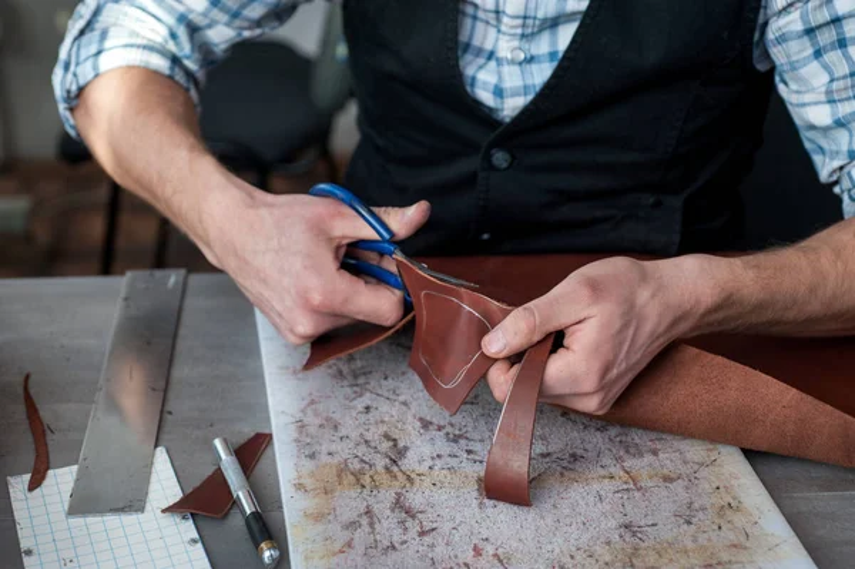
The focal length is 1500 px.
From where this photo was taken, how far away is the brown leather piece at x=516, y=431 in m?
1.050 m
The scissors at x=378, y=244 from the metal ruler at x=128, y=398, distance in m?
0.226 m
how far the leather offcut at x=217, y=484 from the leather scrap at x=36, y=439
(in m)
0.145 m
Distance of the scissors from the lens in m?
1.166 m
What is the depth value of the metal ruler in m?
1.154 m
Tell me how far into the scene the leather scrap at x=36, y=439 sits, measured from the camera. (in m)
1.103 m
